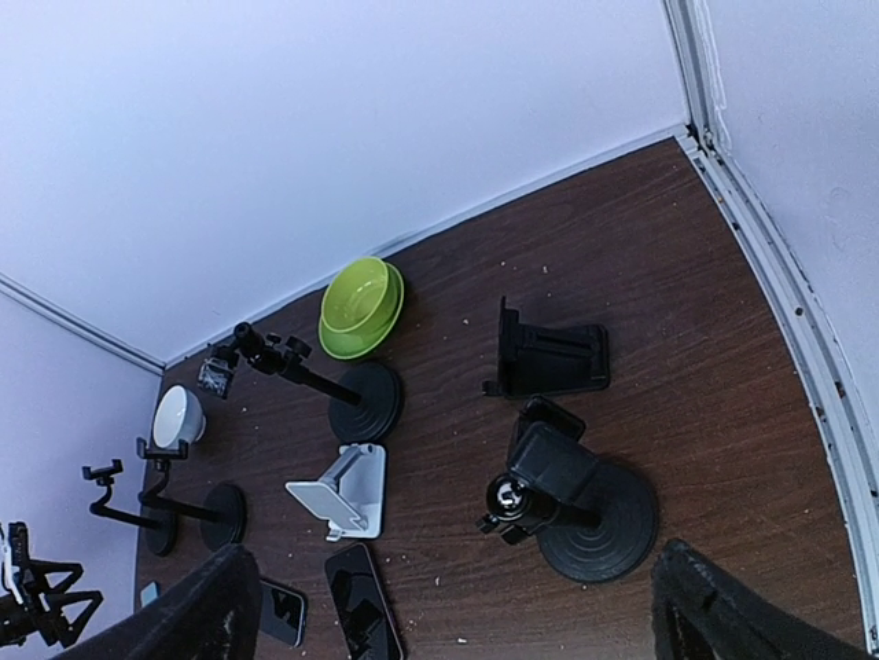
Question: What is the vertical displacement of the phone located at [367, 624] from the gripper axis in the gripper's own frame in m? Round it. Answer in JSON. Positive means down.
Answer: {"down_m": 0.38}

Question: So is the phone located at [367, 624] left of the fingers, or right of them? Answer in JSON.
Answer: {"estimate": "left"}

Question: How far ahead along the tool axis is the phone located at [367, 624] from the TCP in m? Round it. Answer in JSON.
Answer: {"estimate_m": 0.20}

